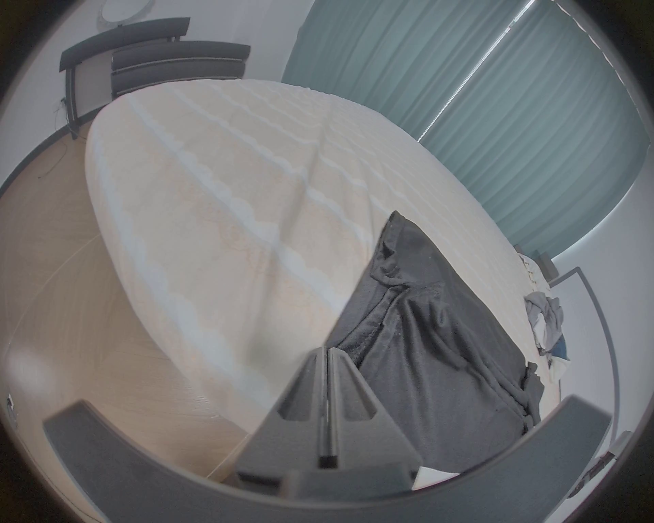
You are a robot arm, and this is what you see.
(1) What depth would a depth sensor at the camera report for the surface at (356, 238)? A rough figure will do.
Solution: 16 centimetres.
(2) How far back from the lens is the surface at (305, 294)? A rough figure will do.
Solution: 11 centimetres.
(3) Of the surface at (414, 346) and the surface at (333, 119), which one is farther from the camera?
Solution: The surface at (333, 119).
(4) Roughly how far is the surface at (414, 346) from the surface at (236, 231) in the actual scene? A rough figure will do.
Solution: 16 centimetres.
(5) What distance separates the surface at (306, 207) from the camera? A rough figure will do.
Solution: 15 centimetres.
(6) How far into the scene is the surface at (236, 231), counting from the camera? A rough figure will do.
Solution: 11 centimetres.
